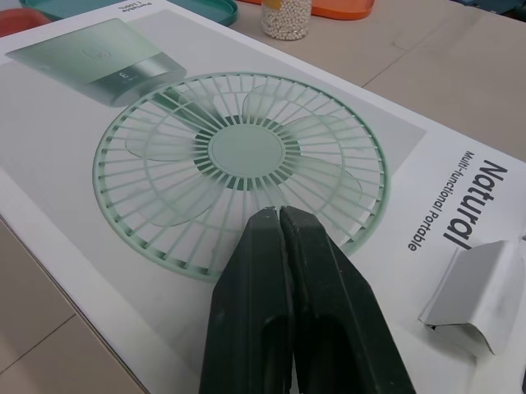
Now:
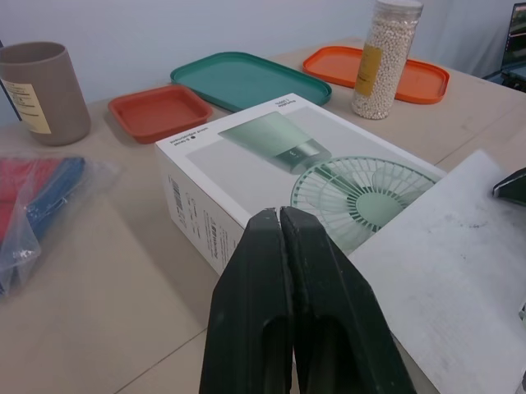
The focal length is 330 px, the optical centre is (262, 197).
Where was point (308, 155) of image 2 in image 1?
[149, 76]
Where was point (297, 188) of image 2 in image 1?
[115, 128]
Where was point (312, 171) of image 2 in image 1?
[149, 99]
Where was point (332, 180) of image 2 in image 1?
[178, 110]
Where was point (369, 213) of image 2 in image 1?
[227, 157]
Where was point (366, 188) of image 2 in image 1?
[230, 118]
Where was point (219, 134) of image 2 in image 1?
[8, 54]
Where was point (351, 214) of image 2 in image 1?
[197, 163]
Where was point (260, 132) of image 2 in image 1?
[79, 48]
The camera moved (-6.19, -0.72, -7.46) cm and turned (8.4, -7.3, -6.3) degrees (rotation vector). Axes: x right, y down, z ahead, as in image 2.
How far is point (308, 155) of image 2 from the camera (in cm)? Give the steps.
In image 1: (149, 76)
Lens distortion: small
Corrected for the turn = (149, 76) rotated by (-8.4, 7.3, 6.3) degrees = (208, 123)
Shift in x = 208 - 308 = -100 px
Pixels from centre = 208 - 262 = -54 px
Depth = (focal length × move right - pixels from centre × move ahead) / shift = (330 × (-6.19) - (-54) × (-7.46)) / (-100) = (-2042.7 - 402.84) / (-100) = -2445.54 / (-100) = 24.5 cm
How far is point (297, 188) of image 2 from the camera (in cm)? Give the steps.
In image 1: (115, 128)
Lens distortion: small
Corrected for the turn = (115, 128) rotated by (-8.4, 7.3, 6.3) degrees = (171, 167)
Shift in x = 171 - 297 = -126 px
Pixels from centre = 171 - 262 = -91 px
Depth = (focal length × move right - pixels from centre × move ahead) / shift = (330 × (-6.19) - (-91) × (-7.46)) / (-126) = (-2042.7 - 678.86) / (-126) = -2721.56 / (-126) = 21.6 cm
